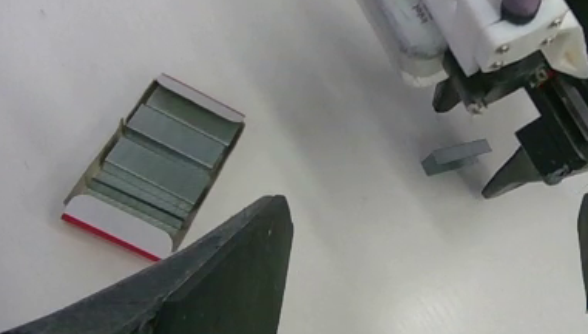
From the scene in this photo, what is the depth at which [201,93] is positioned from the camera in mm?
292

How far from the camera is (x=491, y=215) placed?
12.87 inches

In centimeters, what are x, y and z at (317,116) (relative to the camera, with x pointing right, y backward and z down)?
(1.2, -32.0, -2.4)

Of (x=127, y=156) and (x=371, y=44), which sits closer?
(x=127, y=156)

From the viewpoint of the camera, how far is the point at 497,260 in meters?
0.315

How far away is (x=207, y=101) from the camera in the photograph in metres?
0.289

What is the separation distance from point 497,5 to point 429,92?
0.207 m

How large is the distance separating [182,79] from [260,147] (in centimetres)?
4.5

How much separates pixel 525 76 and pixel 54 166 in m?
0.180

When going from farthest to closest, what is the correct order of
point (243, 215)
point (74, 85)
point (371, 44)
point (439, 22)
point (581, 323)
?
point (371, 44) → point (581, 323) → point (74, 85) → point (439, 22) → point (243, 215)

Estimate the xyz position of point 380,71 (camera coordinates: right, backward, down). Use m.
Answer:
(0.045, -0.346, -0.050)

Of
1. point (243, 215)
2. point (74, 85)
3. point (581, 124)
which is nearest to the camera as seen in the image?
point (243, 215)

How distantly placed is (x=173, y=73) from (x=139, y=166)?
2.13 inches

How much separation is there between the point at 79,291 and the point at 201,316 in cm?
16.5

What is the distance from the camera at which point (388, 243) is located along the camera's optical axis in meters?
0.300

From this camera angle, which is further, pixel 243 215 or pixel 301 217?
pixel 301 217

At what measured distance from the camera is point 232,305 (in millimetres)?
112

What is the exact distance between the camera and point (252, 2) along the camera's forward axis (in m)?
0.340

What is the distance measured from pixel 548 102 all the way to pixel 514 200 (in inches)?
5.51

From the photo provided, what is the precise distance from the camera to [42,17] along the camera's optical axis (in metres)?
0.297

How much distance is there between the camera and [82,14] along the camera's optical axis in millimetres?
305

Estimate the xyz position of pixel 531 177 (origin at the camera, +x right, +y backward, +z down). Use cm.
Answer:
(9.8, -26.5, 0.5)

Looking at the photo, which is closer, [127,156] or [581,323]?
[127,156]
